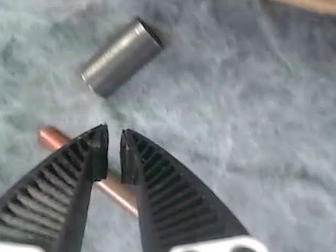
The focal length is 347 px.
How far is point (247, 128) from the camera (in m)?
0.150
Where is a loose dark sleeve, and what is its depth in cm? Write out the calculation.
Location: (120, 57)
Endpoints: (108, 40), (135, 72)
Span in pixels = √((135 - 108)² + (72 - 40)²) = 42 px
Real span ≈ 1.8 cm
Distance = focal length × real span / span in pixels = 347 × 1.8 / 42 = 14.9 cm
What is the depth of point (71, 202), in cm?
9.0
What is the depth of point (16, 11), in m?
0.165
